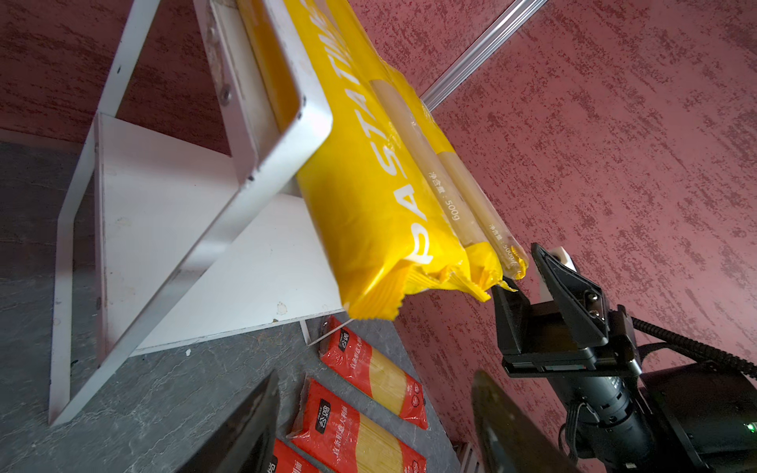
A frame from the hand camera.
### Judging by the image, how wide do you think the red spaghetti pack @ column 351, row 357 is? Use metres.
Approx. 0.078 metres

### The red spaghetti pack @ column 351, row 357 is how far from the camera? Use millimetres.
Approx. 486 millimetres

